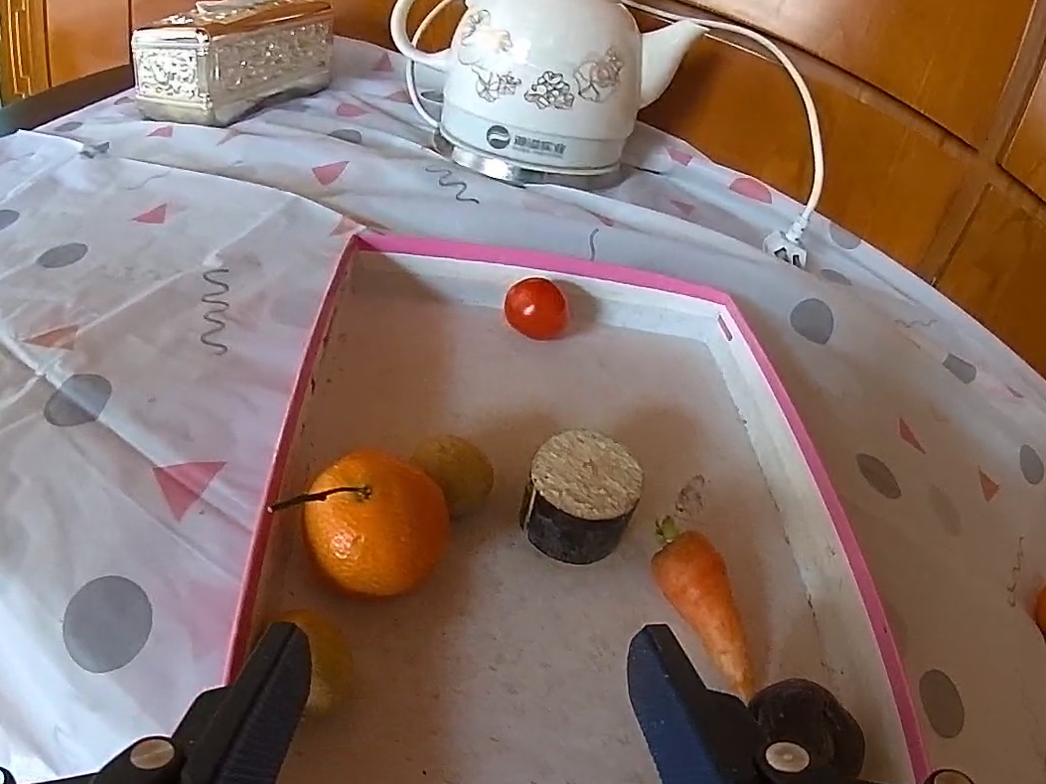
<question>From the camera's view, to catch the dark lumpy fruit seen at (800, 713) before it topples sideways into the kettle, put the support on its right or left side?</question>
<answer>left</answer>
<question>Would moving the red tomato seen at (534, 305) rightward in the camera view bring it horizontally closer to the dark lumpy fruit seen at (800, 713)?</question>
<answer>yes</answer>
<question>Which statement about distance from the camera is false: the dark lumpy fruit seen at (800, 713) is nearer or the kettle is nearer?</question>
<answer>the kettle is nearer</answer>
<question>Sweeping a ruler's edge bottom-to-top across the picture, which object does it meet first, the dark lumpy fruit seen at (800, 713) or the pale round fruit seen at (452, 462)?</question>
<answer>the dark lumpy fruit</answer>
